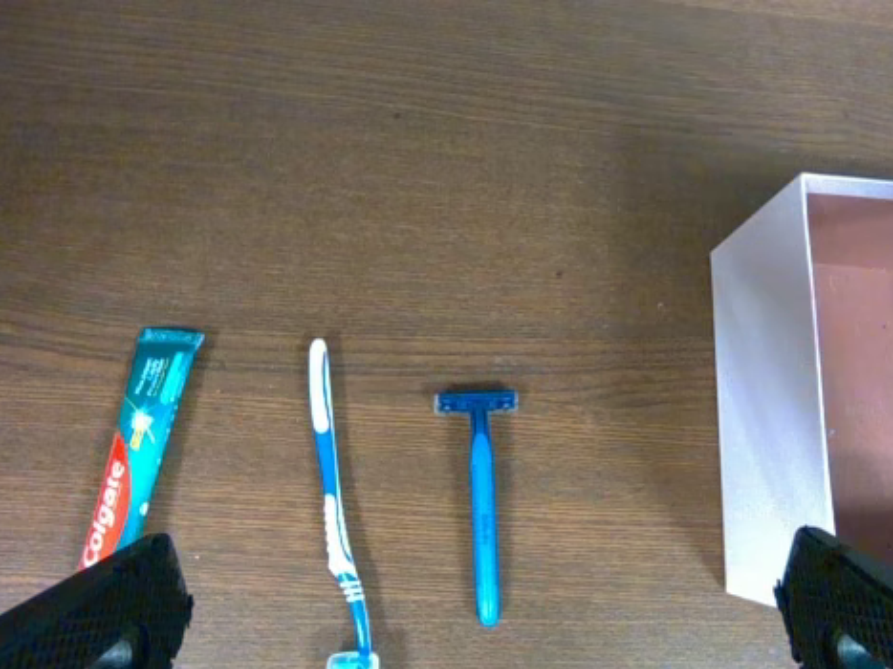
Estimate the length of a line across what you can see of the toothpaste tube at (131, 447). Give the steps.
Physical size ≈ 2.2 cm
Edges: (114, 442), (161, 457)
Size in pixels = sqrt((161 - 114)^2 + (457 - 442)^2) = 49 px
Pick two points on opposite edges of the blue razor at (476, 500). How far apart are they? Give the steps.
Physical size ≈ 10.5 cm
Edges: (476, 392), (476, 608)
Size in pixels = 608 - 392 = 216 px
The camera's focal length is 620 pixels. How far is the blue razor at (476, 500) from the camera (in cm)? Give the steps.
Depth = focal length * physical size / size in pixels = 620 * 10.5 / 216 = 30.1 cm
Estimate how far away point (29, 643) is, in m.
0.064
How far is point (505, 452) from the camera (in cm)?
32.6
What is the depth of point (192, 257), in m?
0.337
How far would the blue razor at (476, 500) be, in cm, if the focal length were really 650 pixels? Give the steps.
Depth = focal length * physical size / size in pixels = 650 * 10.5 / 216 = 31.6 cm
